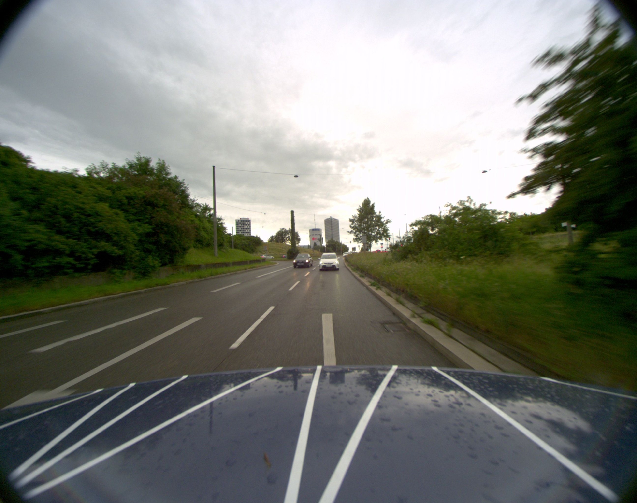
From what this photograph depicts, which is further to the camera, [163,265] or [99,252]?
[163,265]

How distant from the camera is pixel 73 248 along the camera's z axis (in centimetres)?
914

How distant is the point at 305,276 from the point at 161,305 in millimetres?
9158

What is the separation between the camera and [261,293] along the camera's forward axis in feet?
31.6

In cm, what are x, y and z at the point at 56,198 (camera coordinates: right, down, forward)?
(-1063, -223, 904)

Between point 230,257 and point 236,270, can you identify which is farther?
point 230,257

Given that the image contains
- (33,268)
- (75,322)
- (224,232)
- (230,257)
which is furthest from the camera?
(224,232)

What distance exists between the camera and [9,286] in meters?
7.39

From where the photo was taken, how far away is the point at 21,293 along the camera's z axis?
766 cm

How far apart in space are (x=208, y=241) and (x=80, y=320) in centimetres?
2032

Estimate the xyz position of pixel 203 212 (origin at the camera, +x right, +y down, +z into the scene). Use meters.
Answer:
(-15.90, -5.65, 30.47)

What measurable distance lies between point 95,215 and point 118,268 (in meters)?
2.86

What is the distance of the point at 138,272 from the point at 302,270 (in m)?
12.4

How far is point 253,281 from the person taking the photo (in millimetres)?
14278

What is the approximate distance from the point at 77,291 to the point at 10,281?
1703 millimetres

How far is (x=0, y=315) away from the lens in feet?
19.3

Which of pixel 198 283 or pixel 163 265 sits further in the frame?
pixel 163 265

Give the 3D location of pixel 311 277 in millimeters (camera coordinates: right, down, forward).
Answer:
(-595, 1603, 15379)

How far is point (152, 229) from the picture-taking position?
12.7m

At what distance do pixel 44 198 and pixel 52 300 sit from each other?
5.09m

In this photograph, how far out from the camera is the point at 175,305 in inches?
310

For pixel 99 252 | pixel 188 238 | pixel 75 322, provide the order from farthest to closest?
pixel 188 238 → pixel 99 252 → pixel 75 322

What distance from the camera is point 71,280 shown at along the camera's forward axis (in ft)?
29.9
